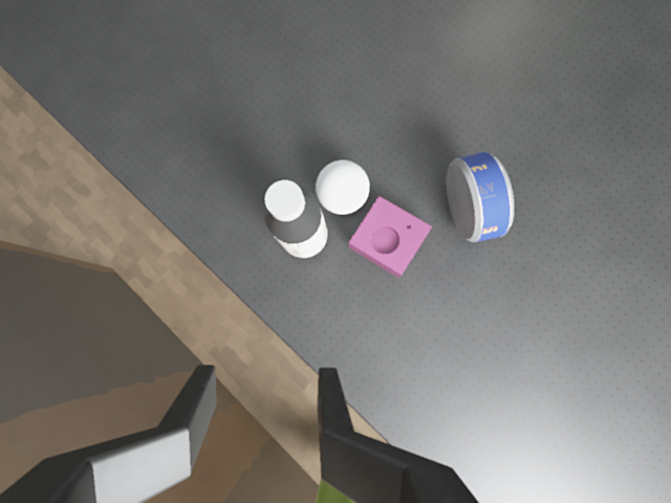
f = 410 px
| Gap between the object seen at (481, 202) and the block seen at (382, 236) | 2.9 centimeters |
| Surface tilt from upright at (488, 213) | 54 degrees |
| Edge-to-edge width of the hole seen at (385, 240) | 3.0 centimeters |
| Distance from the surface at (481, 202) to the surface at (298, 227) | 16.6 centimeters |
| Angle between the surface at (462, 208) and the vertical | 0 degrees |
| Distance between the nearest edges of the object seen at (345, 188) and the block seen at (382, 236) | 1.0 centimeters |
